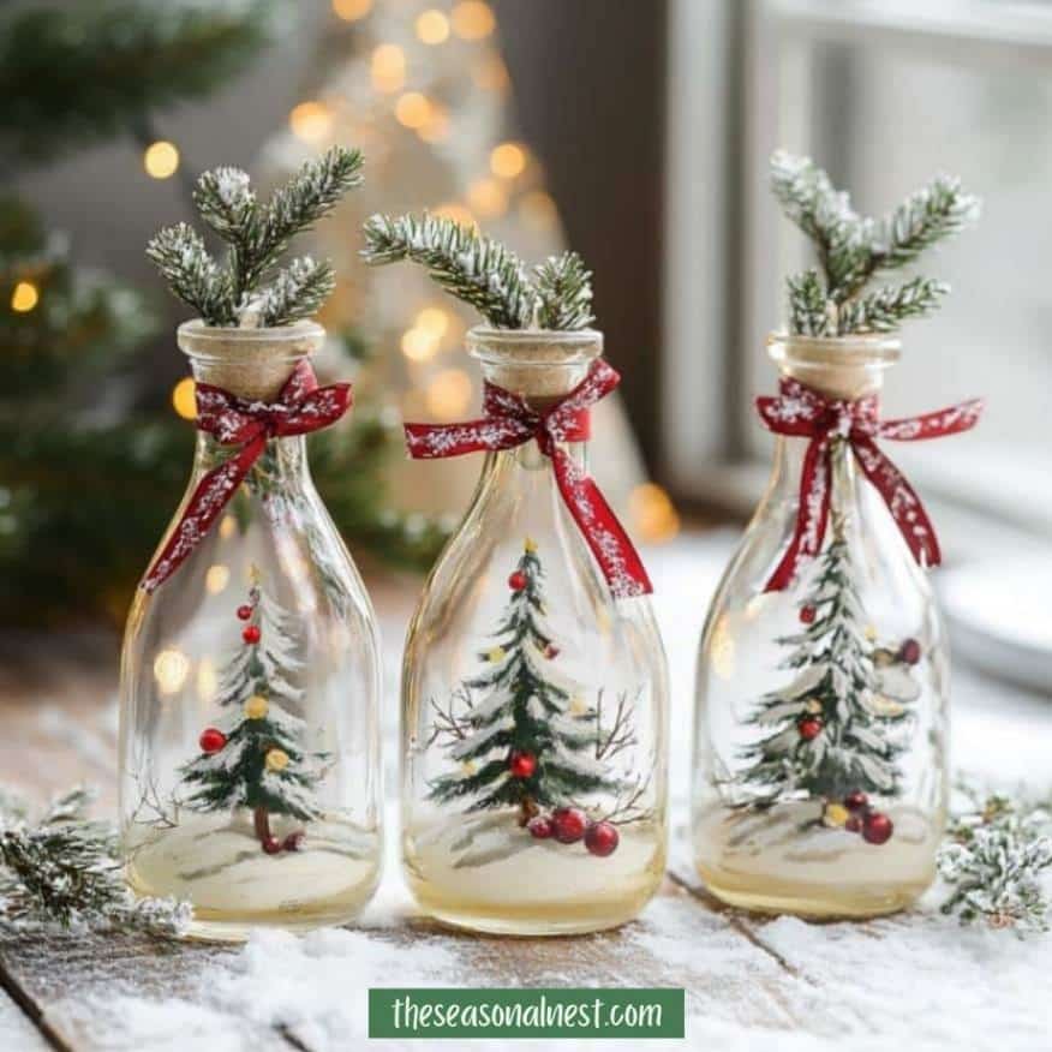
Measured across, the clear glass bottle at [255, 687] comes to 8.5 centimeters.
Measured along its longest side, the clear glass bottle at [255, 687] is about 20.2 centimeters.
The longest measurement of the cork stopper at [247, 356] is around 4.4 centimeters.
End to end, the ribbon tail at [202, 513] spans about 6.5 centimeters.
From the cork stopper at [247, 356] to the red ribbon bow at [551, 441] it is 10.4 centimeters.
